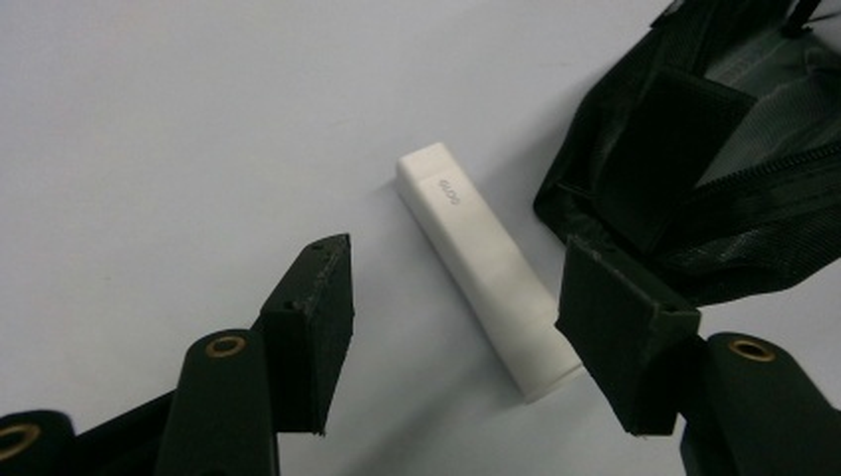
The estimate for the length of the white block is 3.5 inches.
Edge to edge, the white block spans 0.9 inches.
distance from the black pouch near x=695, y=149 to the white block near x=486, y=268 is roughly 2.5 inches
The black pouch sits 3.6 inches from the camera.
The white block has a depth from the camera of 5.2 inches.
